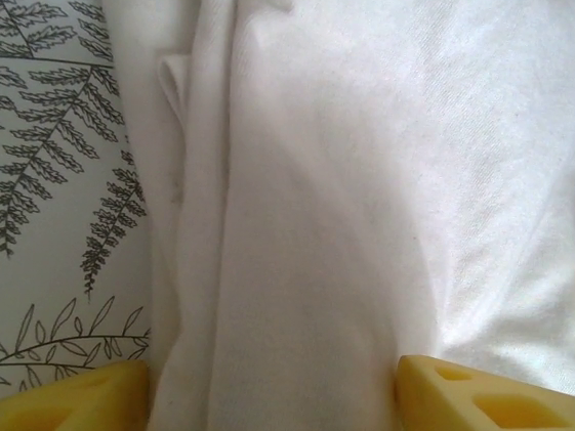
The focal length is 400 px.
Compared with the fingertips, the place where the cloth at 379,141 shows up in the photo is higher.
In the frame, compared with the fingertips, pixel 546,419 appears lower.
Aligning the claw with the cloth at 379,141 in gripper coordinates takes 29 mm to the right and 45 mm up.
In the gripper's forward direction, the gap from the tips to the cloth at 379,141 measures 40 mm.
